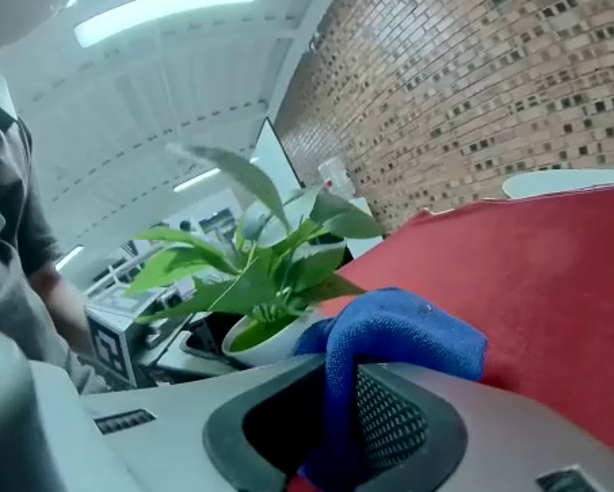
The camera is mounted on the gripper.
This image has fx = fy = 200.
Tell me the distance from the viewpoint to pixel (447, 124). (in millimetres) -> That's 1210 mm.
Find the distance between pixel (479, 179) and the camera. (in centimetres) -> Looks like 119.4 cm.
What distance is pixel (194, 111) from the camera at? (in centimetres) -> 315.0 cm from the camera.
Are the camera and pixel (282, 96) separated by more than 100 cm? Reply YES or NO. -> YES
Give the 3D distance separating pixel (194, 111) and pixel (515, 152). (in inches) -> Close to 174.1 in.
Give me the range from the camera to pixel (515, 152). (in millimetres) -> 870 mm, roughly.
